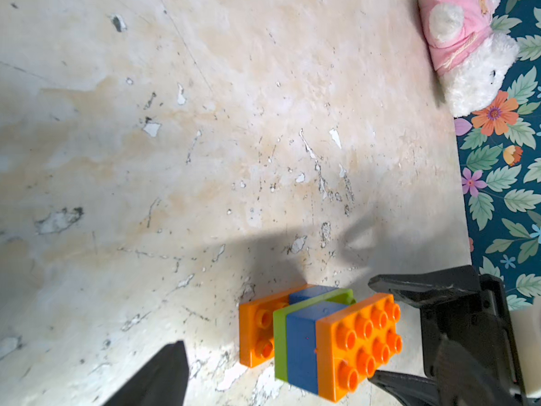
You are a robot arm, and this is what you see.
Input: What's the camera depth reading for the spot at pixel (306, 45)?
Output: 24.8 centimeters
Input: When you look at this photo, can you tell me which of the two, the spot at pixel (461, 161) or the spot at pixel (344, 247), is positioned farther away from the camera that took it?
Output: the spot at pixel (461, 161)
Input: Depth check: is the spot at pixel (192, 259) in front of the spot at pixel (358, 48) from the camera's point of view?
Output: yep
